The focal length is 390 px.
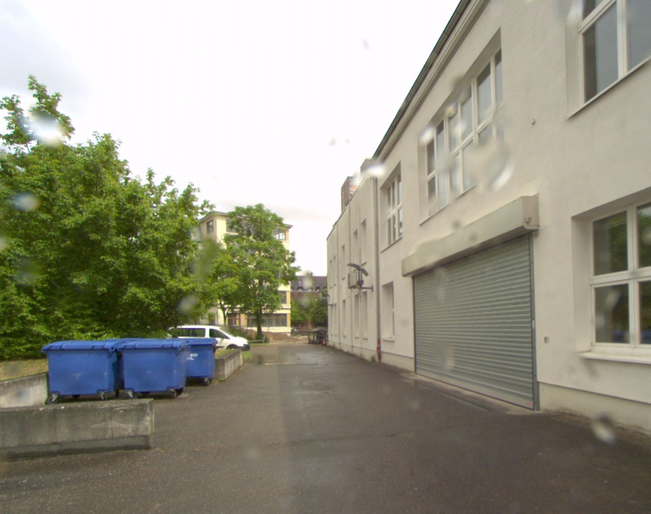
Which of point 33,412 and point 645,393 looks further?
point 33,412

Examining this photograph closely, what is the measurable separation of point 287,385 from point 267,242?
106 ft

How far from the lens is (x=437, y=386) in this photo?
10.1 meters

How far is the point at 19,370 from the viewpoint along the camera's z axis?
1145 cm

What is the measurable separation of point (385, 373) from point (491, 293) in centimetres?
734

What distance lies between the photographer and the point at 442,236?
1040cm

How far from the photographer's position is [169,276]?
54.4 ft

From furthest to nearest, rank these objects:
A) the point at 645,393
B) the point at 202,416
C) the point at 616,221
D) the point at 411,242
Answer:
the point at 411,242, the point at 202,416, the point at 616,221, the point at 645,393

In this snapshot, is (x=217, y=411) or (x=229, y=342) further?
(x=229, y=342)

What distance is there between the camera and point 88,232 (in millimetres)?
12836

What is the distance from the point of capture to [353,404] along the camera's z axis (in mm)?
8350

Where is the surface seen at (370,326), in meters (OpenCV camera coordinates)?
(2.21, 3.21, 17.94)

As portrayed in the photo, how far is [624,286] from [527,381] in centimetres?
235

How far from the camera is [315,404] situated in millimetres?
8594

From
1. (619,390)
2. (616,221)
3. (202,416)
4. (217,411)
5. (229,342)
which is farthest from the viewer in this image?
(229,342)

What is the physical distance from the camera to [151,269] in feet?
46.6

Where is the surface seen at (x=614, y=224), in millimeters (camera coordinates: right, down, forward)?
(4230, -519, 5234)

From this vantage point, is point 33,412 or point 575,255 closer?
point 575,255

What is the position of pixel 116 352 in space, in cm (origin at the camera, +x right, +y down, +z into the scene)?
(-449, 217, 948)

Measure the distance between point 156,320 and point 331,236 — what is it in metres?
17.7

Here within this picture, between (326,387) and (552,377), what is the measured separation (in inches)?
267

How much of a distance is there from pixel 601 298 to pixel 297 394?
24.1ft

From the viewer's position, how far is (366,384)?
11052mm
